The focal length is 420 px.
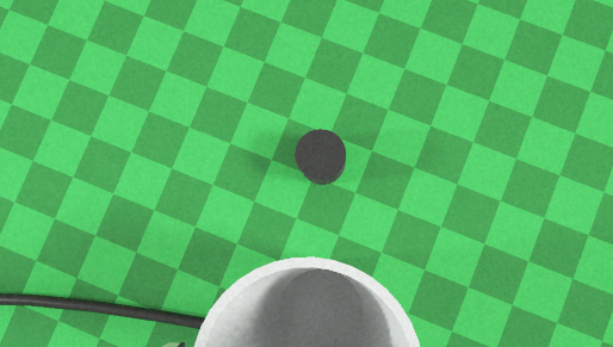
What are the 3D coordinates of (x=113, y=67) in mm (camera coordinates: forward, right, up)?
(234, -102, 56)

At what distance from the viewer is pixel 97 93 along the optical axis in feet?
0.765

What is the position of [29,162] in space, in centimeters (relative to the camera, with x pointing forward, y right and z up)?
(23.2, -14.5, 0.5)

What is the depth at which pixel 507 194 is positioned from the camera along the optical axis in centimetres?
20.9

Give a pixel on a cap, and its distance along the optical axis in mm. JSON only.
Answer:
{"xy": [321, 156], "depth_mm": 194}

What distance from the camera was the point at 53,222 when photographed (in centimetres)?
22.7

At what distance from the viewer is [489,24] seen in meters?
0.220

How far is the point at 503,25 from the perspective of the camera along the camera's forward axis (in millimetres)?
220

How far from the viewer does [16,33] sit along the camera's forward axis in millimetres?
241

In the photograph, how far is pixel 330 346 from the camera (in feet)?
0.670

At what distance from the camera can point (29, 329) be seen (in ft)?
0.727
